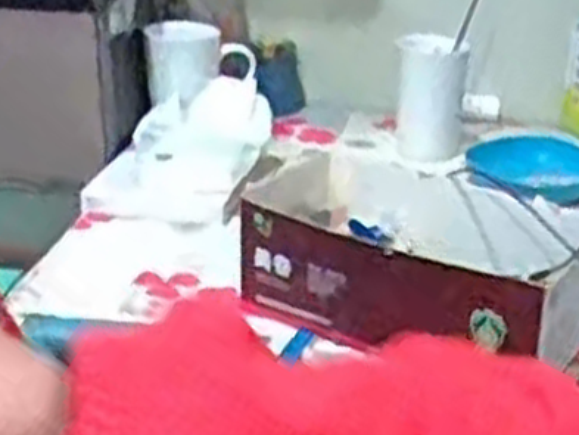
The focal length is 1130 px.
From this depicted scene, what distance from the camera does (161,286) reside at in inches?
36.17

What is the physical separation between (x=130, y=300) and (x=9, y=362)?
1.849 ft

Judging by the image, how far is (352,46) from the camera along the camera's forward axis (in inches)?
50.59

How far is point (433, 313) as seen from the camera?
2.590 ft

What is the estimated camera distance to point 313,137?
127.7cm

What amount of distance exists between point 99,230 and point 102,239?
0.016 meters

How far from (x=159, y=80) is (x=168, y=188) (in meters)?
0.174

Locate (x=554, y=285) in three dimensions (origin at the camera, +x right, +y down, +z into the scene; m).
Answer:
(0.202, 0.051, 0.841)

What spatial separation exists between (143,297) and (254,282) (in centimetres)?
9.4

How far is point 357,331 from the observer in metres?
0.834

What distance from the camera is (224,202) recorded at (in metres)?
1.020

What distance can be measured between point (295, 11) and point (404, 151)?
0.212 m

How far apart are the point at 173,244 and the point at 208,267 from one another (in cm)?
6.6

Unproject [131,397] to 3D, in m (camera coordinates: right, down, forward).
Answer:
(-0.045, 0.053, 0.341)

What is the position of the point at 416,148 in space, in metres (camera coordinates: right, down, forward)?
(0.133, -0.072, 1.181)

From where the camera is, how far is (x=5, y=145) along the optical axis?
1.092 m

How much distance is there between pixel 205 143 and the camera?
1.050 meters

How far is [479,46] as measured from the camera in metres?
1.523
